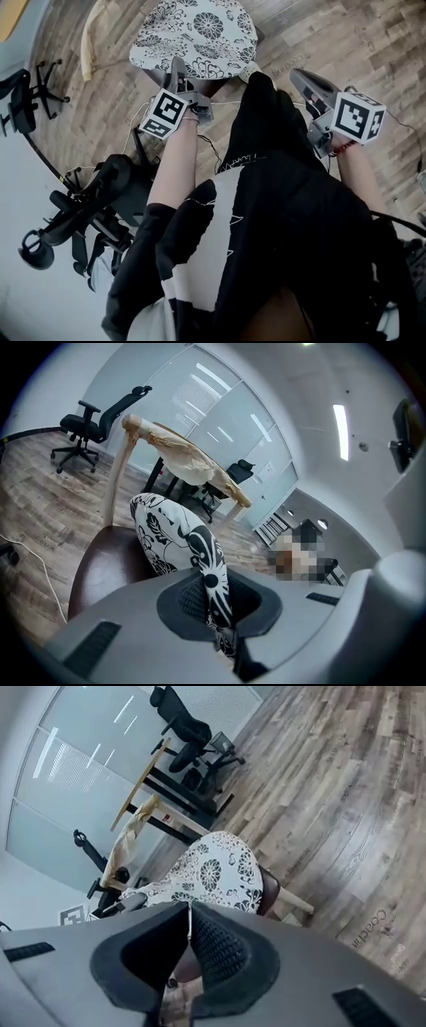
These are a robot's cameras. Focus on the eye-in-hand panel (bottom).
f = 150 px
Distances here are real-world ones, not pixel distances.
Prompt: The spot at pixel (x=160, y=842) from the spot at pixel (x=219, y=826), distance? Answer in a sentence.
Response: It's about 1.28m.

Prompt: Compute the depth of the spot at pixel (x=219, y=826) in camera coordinates. Tell me briefly.
Response: 1.29m, roughly.

Prompt: How distant is the spot at pixel (x=168, y=852) from the spot at pixel (x=320, y=896)? Tell me briefly.
Response: Somewhere around 1.63m.

Prompt: Quick one: the spot at pixel (x=140, y=779) nearer the lens than the spot at pixel (x=160, y=842)? Write 1 for yes and 0 for no.
Response: 1

Prompt: Compute the depth of the spot at pixel (x=320, y=896) in camera coordinates. Answer in a sentence.
Response: It's about 0.58m away.

Prompt: How far into the scene is the spot at pixel (x=81, y=704), counting from the camera? Answer in a sentence.
Response: It's 0.83m away.

Prompt: Give me the range from the camera to the spot at pixel (x=168, y=852). Tell me briefly.
Response: Somewhere near 1.85m.

Prompt: What distance separates the spot at pixel (x=159, y=744) from the camera? Answer in a sentence.
Response: I'd estimate 1.40m.

